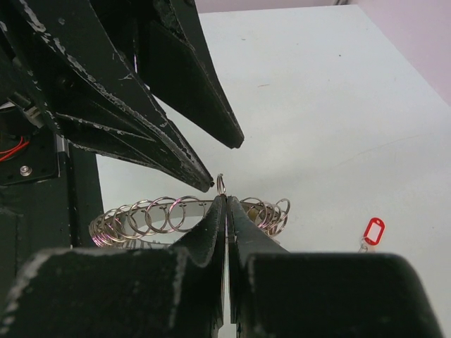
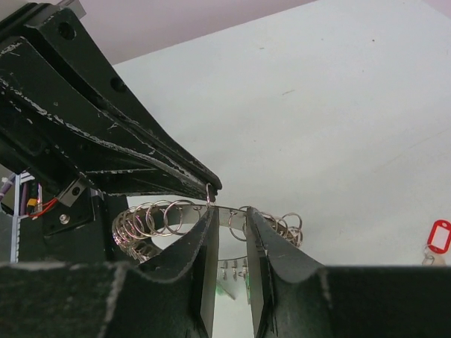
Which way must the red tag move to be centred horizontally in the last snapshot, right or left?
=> Left.
